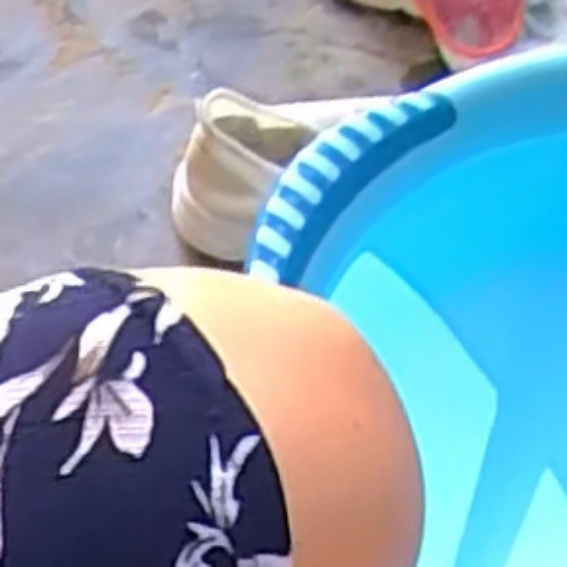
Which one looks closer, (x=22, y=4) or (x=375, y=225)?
(x=375, y=225)

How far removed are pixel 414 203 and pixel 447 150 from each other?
0.04 meters

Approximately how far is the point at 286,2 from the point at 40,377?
0.68 metres

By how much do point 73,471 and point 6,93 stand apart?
2.209 feet

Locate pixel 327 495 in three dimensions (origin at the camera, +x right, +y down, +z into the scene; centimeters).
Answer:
(0.8, 4.0, 23.0)

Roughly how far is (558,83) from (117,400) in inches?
17.30

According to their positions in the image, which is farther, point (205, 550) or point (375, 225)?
point (375, 225)

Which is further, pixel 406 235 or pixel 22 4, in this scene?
pixel 22 4

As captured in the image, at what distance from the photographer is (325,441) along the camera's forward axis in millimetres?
235

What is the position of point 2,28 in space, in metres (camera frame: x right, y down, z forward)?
(-0.203, -0.184, 0.886)

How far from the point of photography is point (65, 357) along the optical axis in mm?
232

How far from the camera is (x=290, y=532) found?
22.2 cm

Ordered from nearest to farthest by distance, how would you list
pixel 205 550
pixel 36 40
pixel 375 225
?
1. pixel 205 550
2. pixel 375 225
3. pixel 36 40

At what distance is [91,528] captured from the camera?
21.8 cm

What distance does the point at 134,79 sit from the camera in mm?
857

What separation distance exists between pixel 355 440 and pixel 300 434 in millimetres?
15

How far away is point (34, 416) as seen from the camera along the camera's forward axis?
0.23 m

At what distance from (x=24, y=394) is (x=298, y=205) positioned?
1.222ft

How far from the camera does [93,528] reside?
218mm

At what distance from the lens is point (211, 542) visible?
217mm

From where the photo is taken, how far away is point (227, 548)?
0.713ft

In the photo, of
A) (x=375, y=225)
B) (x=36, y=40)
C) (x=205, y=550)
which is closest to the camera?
(x=205, y=550)

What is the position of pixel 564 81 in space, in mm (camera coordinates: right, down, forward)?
(138, -99, 615)
